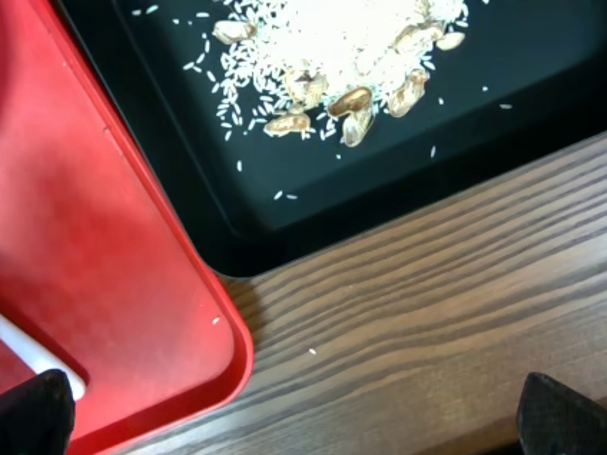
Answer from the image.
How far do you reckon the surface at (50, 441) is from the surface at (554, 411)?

About 93mm.

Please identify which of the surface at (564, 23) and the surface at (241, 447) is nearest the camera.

The surface at (564, 23).

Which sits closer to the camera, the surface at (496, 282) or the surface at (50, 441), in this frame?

The surface at (50, 441).

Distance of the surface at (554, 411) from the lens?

About 84mm.

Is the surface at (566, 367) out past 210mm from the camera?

Yes.

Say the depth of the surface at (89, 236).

About 292mm.

